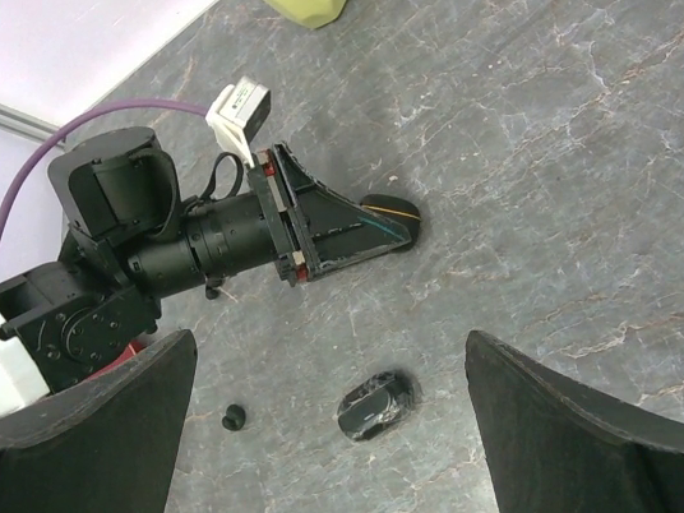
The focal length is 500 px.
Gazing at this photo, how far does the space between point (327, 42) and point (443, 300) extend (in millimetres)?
303

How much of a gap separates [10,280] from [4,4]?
0.54 meters

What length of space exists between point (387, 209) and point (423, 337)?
0.10 metres

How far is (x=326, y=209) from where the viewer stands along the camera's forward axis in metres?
0.37

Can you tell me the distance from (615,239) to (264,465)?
1.147 ft

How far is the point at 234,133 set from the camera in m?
0.36

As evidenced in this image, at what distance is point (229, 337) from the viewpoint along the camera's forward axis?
51.8 centimetres

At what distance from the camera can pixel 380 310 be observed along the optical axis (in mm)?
417

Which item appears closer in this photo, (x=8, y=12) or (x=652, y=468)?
(x=652, y=468)

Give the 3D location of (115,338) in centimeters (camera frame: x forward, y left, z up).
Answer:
(31.9, 14.7, -5.3)

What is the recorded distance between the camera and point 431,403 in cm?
37.4

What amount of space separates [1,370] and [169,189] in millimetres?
148

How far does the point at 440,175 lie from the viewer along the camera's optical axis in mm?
410

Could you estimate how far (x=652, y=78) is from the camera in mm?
332

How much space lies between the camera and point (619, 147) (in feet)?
1.10

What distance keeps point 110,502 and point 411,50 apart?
0.44 metres

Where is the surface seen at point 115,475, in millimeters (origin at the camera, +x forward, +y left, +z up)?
(95, 44, -43)

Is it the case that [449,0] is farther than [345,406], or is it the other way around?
[449,0]

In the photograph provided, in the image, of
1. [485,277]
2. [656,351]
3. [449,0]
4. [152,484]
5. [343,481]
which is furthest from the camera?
[449,0]

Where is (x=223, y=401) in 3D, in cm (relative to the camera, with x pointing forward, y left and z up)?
(50.4, 12.1, -14.9)

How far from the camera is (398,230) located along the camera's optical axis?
0.39m

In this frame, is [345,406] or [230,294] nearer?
[345,406]

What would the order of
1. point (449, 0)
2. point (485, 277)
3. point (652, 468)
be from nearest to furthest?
point (652, 468) → point (485, 277) → point (449, 0)
